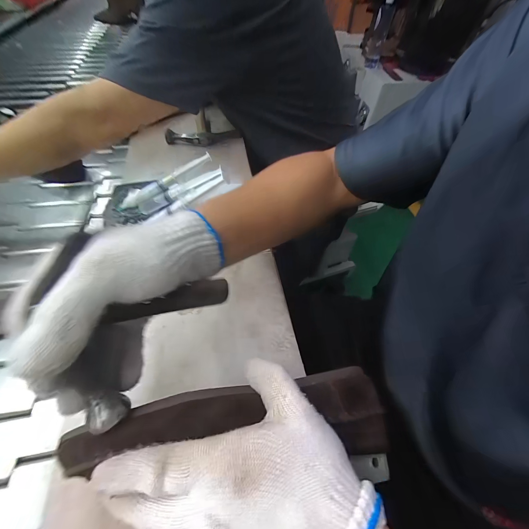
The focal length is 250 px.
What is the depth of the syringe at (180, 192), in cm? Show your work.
Edge pixels: (141, 212), (223, 178)
Physical size ≈ 12.5 cm
Size in the image = sqrt((223 - 141)^2 + (212 - 178)^2) = 89 px
Depth = focal length * physical size / size in the image = 250 * 12.5 / 89 = 35.1 cm
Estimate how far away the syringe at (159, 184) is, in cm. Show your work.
Edge pixels: (120, 206), (210, 159)
Physical size ≈ 15.7 cm
Size in the image = sqrt((210 - 120)^2 + (206 - 159)^2) = 102 px
Depth = focal length * physical size / size in the image = 250 * 15.7 / 102 = 38.5 cm
